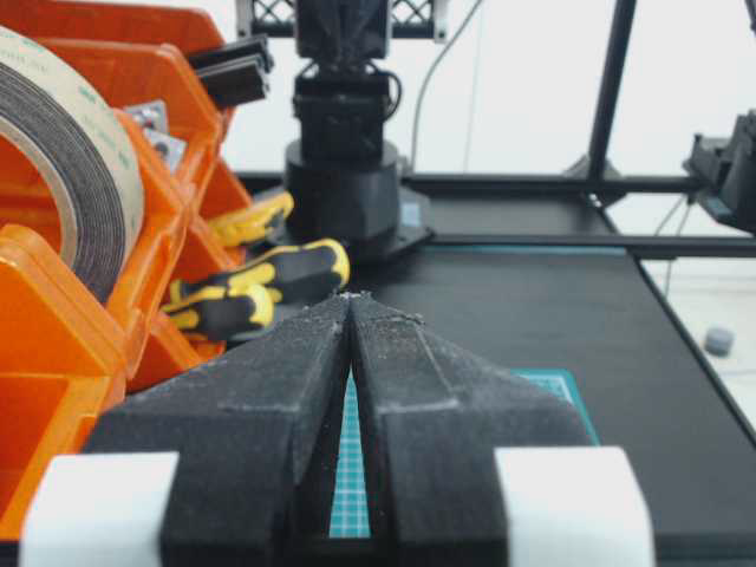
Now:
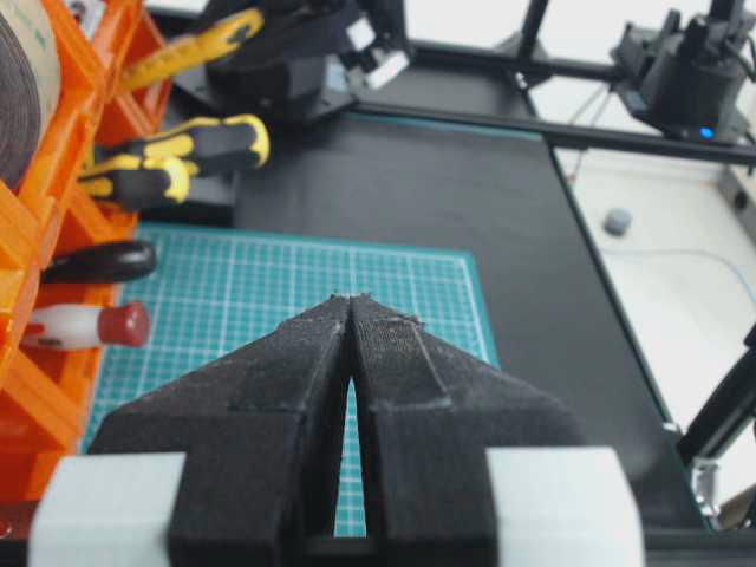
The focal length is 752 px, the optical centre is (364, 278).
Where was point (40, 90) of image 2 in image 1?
[124, 206]
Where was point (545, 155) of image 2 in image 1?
[631, 267]
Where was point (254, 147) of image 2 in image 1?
[335, 267]
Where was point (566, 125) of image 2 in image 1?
[650, 237]
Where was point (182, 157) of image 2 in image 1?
[265, 284]
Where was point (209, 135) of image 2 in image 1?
[290, 260]
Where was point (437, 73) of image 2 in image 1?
[510, 202]
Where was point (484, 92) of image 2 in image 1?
[560, 216]
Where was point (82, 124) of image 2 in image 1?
[166, 245]
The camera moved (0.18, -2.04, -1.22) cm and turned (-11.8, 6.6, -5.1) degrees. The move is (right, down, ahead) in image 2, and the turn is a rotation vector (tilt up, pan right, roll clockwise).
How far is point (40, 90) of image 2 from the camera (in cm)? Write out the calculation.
In image 1: (124, 206)
Lens distortion: small
Without the rotation = (124, 206) rotated by (11.8, -6.6, 5.1) degrees = (26, 9)
Shift in y = 9 - 90 = -81 px
Pixels from centre = 9 - 278 = -269 px
Depth = (focal length * move down - pixels from centre * move ahead) / shift = (752 * (-2.04) - (-269) * (-1.22)) / (-81) = (-1534.08 - 328.18) / (-81) = -1862.26 / (-81) = 23.0 cm
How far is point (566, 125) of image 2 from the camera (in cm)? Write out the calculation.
In image 1: (650, 237)
Lens distortion: small
Without the rotation = (650, 237) rotated by (11.8, -6.6, 5.1) degrees = (571, 104)
Shift in y = 104 - 125 = -21 px
Pixels from centre = 104 - 278 = -174 px
Depth = (focal length * move down - pixels from centre * move ahead) / shift = (752 * (-2.04) - (-174) * (-1.22)) / (-21) = (-1534.08 - 212.28) / (-21) = -1746.36 / (-21) = 83.2 cm
